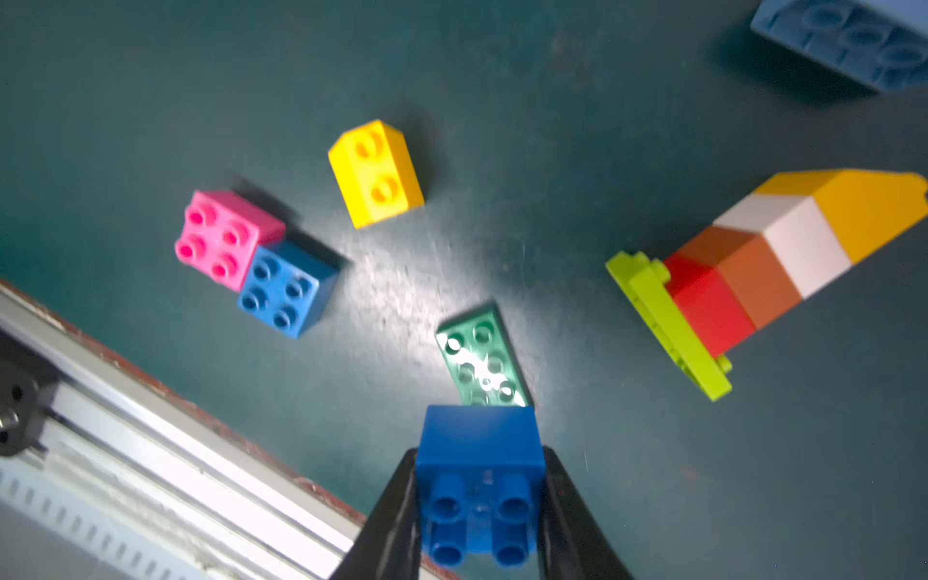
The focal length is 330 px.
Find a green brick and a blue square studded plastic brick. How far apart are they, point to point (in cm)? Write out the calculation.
Green brick: at (471, 339), depth ≈ 16.4 cm
Blue square studded plastic brick: at (288, 282), depth ≈ 15.1 cm
Difference across the image ≈ 9.0 cm
Depth difference = 16.4 - 15.1 = 1.3 cm
Distance = sqrt(difference across the image^2 + depth difference^2) = sqrt(9.0^2 + 1.3^2) = 9.1 cm
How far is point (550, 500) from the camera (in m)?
0.070
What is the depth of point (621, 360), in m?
0.172
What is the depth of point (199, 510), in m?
0.213
